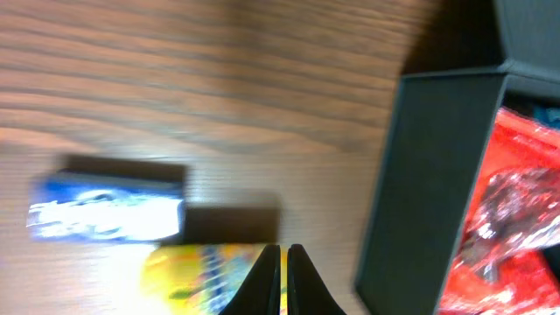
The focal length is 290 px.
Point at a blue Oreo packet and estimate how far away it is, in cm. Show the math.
Position in the image: (88, 208)
Endpoints: (104, 240), (106, 176)
Size in the image = √((106 - 104)² + (240 - 176)²) = 64 px
Actual size ≈ 3.9 cm
Distance = focal length · actual size / size in the image = 290 · 3.9 / 64 = 17.7 cm
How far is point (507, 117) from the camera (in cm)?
14.9
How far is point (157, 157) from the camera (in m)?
0.185
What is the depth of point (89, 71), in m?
0.165
